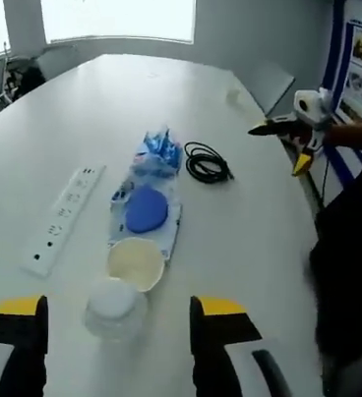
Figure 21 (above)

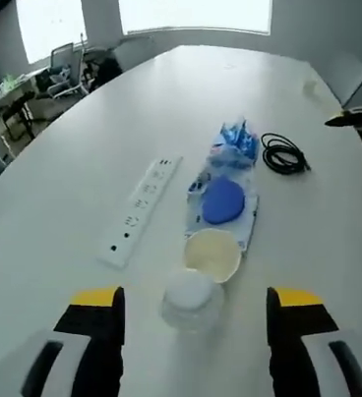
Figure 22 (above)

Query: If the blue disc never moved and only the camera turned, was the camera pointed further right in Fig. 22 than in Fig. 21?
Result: No
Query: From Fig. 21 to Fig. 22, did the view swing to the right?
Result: No
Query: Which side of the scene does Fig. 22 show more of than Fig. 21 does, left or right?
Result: Left
